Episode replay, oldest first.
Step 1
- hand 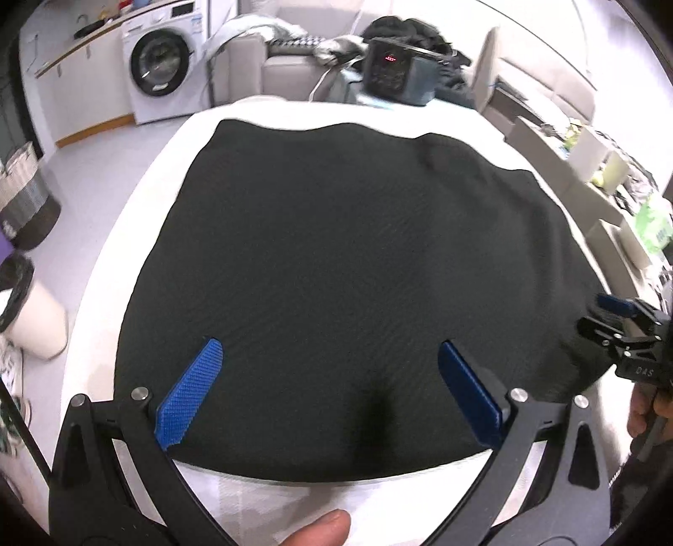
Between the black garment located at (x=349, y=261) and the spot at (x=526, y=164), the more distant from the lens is the spot at (x=526, y=164).
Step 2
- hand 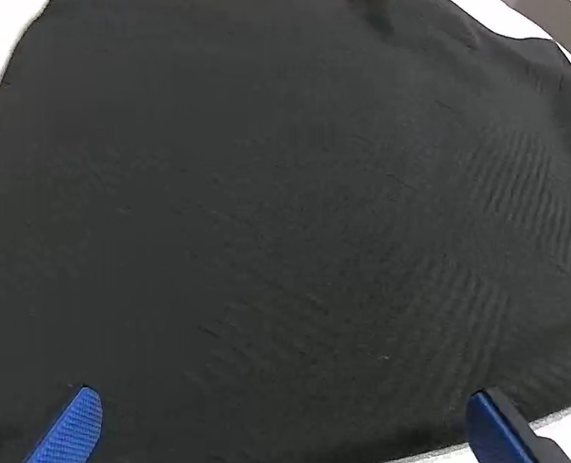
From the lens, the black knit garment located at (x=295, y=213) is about 20.6 centimetres away.
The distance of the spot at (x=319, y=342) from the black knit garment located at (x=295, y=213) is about 6.5 centimetres.
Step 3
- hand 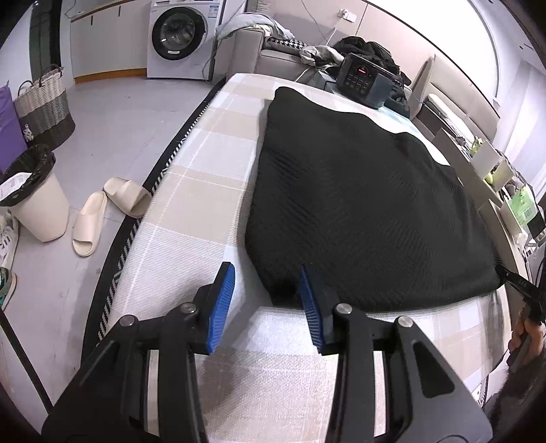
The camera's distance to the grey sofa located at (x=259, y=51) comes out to 127.3 centimetres.
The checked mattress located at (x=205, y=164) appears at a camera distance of 22.4 centimetres.
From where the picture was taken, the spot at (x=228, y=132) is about 27.1 centimetres away.
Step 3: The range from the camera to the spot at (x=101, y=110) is 119.8 centimetres.
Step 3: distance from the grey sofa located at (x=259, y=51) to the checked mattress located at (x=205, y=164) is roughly 160.9 centimetres
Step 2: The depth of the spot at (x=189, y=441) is 13.4 centimetres.
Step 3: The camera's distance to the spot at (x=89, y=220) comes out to 61.7 centimetres.
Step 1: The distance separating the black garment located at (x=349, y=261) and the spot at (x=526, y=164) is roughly 60.2 centimetres.
